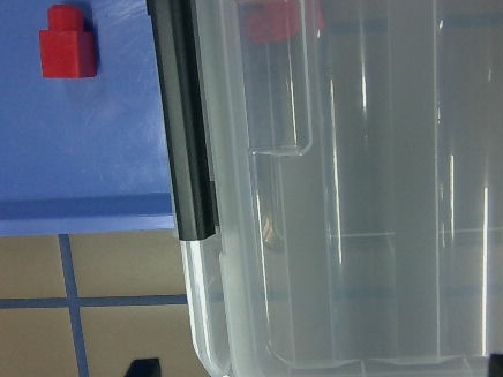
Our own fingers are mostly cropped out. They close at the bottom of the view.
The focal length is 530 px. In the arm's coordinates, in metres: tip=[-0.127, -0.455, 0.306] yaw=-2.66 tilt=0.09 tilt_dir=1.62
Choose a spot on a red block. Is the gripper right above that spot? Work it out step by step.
Red block: at (67, 46)
Going straight down, the gripper lands at: (309, 173)
Error right in the image ≈ -0.189 m
Error up in the image ≈ 0.110 m
Image right, in the arm's axes = (cos(yaw), sin(yaw)) = (cos(-2.66), sin(-2.66)) = (-0.886, -0.463)
Image up, in the arm's axes = (-sin(yaw), cos(yaw)) = (0.463, -0.886)
Move = error right * image right + error up * image up = -0.189 * (-0.886, -0.463) + 0.110 * (0.463, -0.886) = (0.218, -0.010) m
Goal = tip + move = (-0.127, -0.455) + (0.218, -0.010) = (0.091, -0.465) m
Distance to move = sqrt(0.218^2 + (-0.010)^2) = 0.218 m
Lined up (within 0.02 m)? 0.218 >= 0.02, so no
